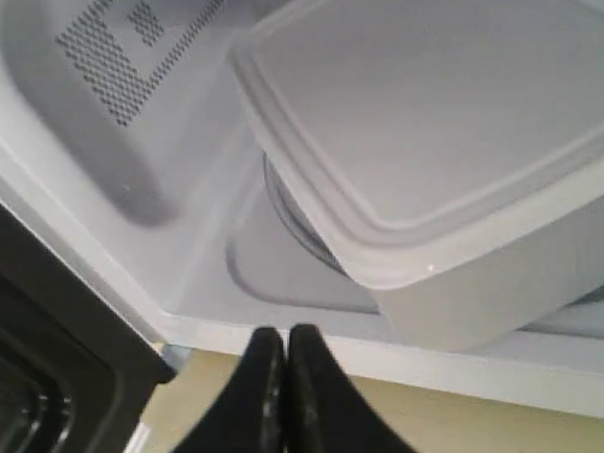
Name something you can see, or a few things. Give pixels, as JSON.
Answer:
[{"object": "container", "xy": [444, 127]}, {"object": "glass turntable", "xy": [287, 204]}]

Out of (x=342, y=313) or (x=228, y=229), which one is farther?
(x=228, y=229)

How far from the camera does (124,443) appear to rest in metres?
0.272

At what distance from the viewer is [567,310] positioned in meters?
0.208

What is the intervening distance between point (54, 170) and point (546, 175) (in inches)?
7.09

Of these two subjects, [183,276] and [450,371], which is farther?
[183,276]

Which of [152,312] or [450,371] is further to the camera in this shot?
[152,312]

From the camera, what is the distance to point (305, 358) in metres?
0.101

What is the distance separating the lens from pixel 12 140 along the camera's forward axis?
21.9 centimetres

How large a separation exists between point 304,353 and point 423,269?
70mm

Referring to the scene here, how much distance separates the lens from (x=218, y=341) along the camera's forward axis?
274 mm

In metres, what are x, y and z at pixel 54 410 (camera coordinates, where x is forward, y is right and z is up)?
(0.252, -0.104, -0.077)

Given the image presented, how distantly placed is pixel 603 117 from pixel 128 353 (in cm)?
21.6

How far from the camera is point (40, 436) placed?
0.811ft

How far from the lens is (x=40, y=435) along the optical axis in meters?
0.248

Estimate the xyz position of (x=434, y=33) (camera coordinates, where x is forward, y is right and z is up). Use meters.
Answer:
(0.228, 0.051, 0.074)

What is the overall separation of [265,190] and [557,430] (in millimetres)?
169

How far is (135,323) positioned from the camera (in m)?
0.277
